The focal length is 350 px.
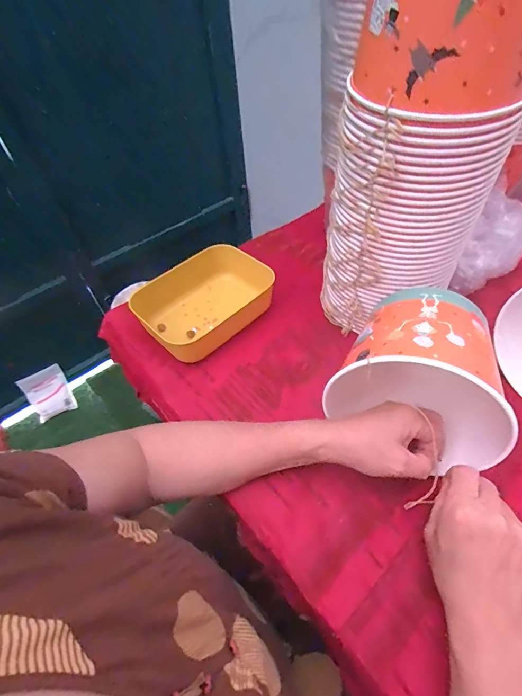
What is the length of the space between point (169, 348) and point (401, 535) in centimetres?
35.5

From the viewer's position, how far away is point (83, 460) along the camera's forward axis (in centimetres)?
32.1

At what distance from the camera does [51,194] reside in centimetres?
48.6

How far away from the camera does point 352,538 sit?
0.342m

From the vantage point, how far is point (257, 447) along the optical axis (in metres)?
0.343

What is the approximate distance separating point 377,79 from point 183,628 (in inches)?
17.57

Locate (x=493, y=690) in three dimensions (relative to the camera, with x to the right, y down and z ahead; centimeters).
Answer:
(15.5, 22.8, 23.1)

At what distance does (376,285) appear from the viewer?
42.6 cm

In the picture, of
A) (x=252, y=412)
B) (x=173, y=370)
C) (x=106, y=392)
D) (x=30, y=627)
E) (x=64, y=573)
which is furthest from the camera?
(x=106, y=392)

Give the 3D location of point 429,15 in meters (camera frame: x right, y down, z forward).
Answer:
(0.118, -0.233, 0.243)

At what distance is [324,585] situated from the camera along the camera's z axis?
1.046 ft

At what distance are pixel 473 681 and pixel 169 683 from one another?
0.204 meters

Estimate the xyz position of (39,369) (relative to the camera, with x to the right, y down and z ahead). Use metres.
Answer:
(-0.901, 0.087, 1.412)

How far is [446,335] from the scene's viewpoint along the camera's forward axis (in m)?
0.305

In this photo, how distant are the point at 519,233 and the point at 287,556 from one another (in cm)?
50.5

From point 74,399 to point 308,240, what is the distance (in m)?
1.272

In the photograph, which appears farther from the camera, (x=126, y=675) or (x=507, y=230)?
(x=507, y=230)

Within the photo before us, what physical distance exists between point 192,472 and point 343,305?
293 mm

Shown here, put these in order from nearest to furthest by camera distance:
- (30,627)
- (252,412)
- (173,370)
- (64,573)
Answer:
(30,627) → (64,573) → (252,412) → (173,370)

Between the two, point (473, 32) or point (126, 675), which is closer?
point (126, 675)

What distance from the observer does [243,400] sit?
1.453ft

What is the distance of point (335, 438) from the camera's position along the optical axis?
0.326 metres

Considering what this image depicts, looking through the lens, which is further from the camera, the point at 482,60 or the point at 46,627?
the point at 482,60
